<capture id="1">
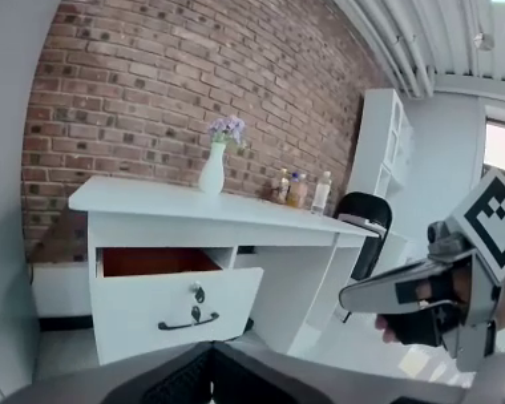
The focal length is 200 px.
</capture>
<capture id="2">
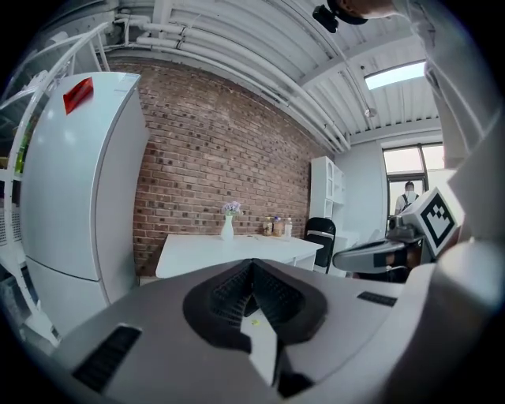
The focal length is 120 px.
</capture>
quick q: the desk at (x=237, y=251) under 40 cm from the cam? No.
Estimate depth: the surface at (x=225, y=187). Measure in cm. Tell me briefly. Estimated at 112.3 cm.
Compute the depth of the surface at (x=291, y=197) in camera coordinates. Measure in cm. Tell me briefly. I'd say 164.1 cm.
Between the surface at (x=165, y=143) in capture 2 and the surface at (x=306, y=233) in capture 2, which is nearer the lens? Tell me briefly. That would be the surface at (x=165, y=143) in capture 2.
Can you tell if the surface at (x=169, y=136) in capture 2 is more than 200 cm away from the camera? No.
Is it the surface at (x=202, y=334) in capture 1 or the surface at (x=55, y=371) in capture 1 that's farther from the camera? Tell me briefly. The surface at (x=55, y=371) in capture 1 is farther.
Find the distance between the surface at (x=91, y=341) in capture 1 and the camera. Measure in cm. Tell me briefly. It's about 62.1 cm away.
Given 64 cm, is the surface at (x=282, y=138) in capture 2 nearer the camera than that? No.
